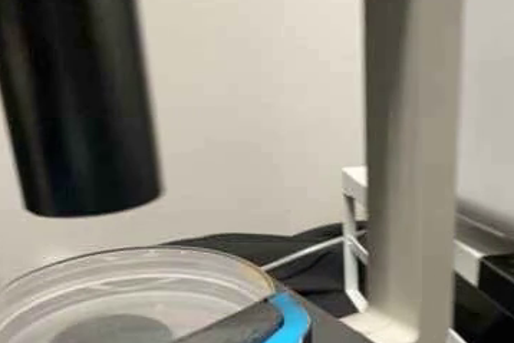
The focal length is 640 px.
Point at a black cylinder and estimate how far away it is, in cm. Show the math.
Location: (63, 19)
Edges: (3, 96), (144, 76)
Size in the image = √((144 − 3)² + (96 − 76)²) = 142 px
True size ≈ 4.1 cm
Depth = focal length × true size ÷ size in the image = 640 × 4.1 ÷ 142 = 18.5 cm
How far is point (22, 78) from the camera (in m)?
0.18
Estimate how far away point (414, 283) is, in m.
0.29
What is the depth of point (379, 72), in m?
0.27
